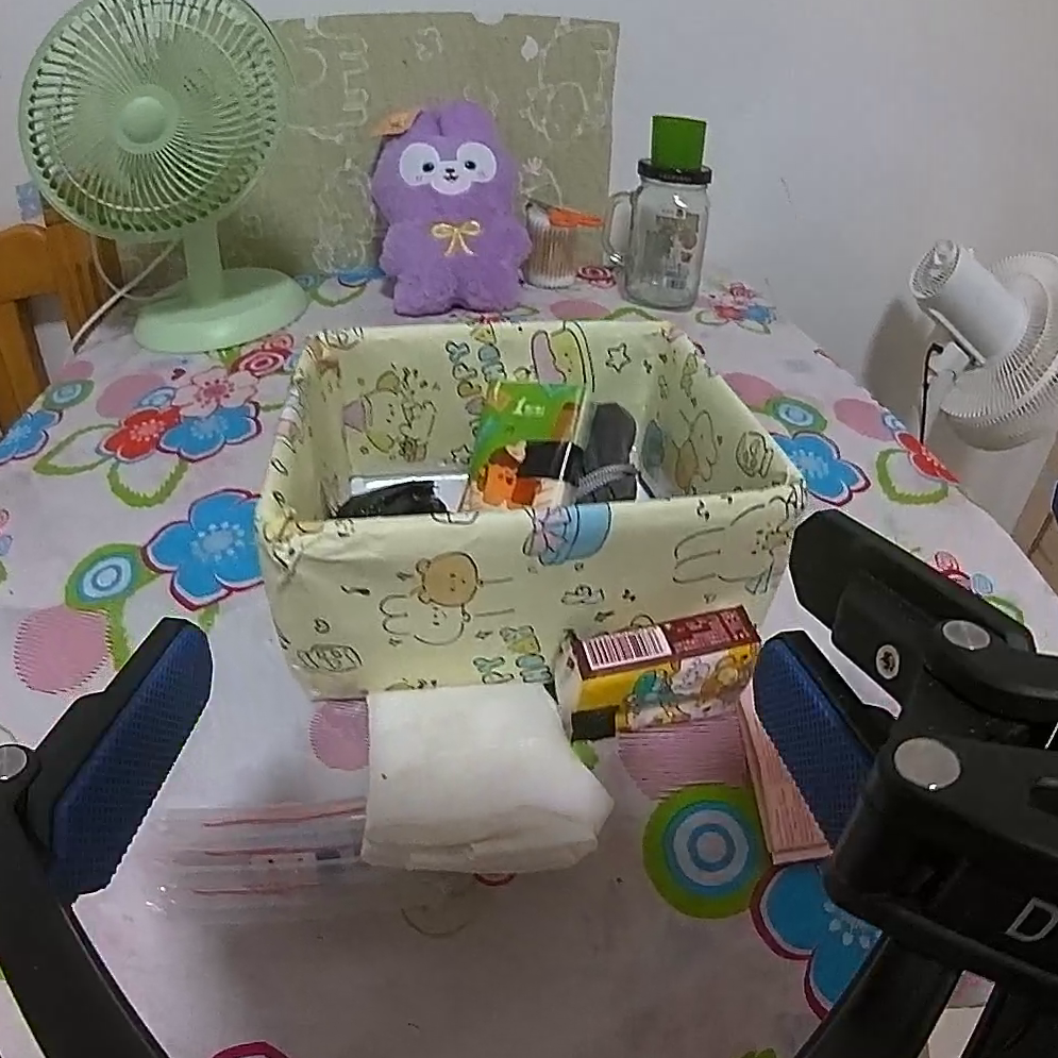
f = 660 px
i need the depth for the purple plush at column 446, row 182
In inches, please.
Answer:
22.3
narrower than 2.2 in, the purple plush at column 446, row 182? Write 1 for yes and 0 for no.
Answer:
0
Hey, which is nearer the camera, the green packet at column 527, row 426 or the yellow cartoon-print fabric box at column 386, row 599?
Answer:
yellow cartoon-print fabric box
